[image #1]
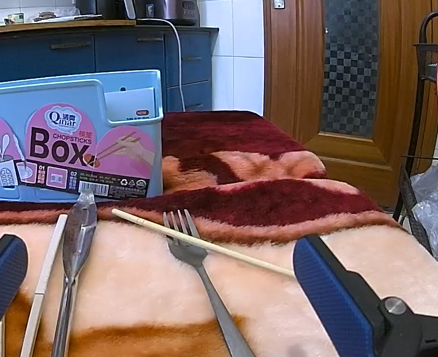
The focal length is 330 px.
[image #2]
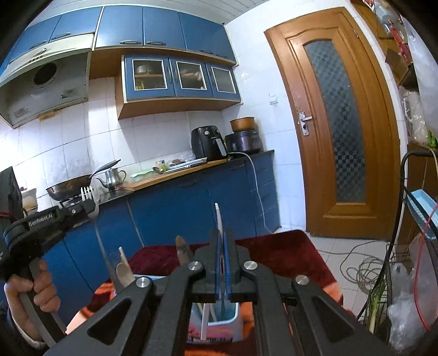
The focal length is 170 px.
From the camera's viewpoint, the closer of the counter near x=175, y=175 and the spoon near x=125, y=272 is the spoon.
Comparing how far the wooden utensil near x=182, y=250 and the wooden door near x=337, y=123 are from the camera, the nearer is the wooden utensil.
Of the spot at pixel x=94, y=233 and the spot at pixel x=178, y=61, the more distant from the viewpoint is the spot at pixel x=178, y=61.
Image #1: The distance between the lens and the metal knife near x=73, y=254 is 0.191 m.
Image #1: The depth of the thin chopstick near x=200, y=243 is 0.213 m.
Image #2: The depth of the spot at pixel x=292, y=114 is 1.146 m.
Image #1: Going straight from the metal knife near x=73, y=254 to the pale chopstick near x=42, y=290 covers 0.039 m.
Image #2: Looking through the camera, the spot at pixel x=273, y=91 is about 1.226 m away.
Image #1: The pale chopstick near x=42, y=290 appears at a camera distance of 0.155 m.
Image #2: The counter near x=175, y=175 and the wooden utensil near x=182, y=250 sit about 0.644 m from each other.
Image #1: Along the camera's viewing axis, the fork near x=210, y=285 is 0.179 m out.
